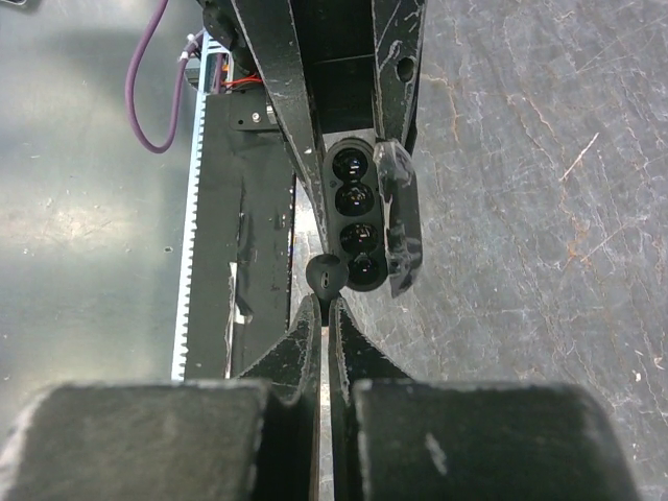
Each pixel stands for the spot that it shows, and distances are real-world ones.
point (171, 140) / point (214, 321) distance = 8 inches
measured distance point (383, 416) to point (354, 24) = 6 inches
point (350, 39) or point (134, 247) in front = point (350, 39)
